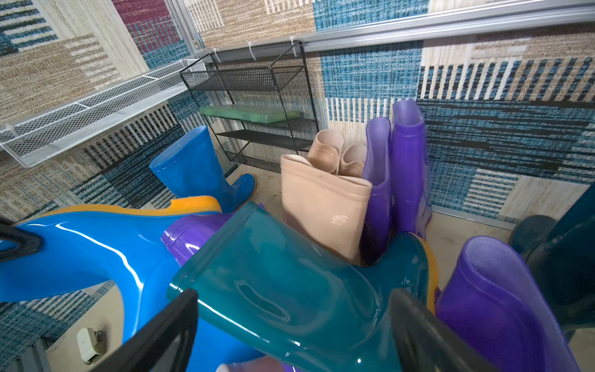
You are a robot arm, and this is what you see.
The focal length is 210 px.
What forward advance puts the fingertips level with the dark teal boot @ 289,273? 10.9 centimetres
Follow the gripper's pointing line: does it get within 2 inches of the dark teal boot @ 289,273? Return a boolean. false
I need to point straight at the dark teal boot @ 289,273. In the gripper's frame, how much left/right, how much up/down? left by 0.6 centimetres, down by 10.3 centimetres
